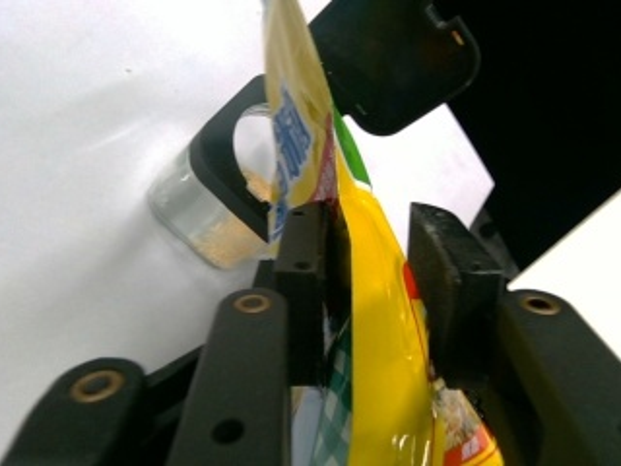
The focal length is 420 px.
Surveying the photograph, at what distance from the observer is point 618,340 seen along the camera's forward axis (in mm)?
109

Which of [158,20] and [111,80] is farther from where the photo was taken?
[158,20]

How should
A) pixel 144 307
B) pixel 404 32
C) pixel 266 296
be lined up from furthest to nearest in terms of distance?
pixel 144 307 > pixel 404 32 > pixel 266 296

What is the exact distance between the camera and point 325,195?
0.113m

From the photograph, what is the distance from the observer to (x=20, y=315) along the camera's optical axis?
0.200m

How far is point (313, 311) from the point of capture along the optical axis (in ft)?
0.260

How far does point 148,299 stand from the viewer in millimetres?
236

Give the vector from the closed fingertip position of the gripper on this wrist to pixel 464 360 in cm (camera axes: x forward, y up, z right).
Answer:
(-3.0, -2.3, 1.6)

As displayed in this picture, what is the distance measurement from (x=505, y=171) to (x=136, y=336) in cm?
129.7

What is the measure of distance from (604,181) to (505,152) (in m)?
0.273

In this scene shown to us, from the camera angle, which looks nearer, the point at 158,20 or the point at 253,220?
the point at 253,220

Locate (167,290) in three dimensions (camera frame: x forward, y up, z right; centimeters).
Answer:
(24.3, -3.3, -8.1)

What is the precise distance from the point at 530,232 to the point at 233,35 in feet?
4.440

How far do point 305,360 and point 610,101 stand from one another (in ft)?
3.971

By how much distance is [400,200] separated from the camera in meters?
0.385

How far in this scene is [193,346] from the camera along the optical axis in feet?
0.802

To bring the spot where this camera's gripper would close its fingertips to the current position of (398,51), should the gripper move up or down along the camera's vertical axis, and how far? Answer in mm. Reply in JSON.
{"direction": "up", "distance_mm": 90}

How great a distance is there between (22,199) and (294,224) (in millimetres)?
180

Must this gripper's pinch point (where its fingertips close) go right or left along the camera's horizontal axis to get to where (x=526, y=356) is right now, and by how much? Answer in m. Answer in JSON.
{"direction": "right", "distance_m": 0.019}

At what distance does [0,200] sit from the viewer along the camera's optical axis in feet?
0.676

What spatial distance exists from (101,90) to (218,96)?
0.075 m

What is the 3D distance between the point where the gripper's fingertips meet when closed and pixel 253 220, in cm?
9.6

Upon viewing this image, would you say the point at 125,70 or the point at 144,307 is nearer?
the point at 144,307

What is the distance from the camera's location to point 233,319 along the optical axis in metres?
0.070

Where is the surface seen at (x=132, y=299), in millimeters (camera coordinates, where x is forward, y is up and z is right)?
(231, -36, -96)

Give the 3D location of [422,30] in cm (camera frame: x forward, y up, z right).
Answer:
(19.4, 9.5, 5.2)

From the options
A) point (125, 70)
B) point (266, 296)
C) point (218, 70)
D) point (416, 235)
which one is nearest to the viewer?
point (266, 296)
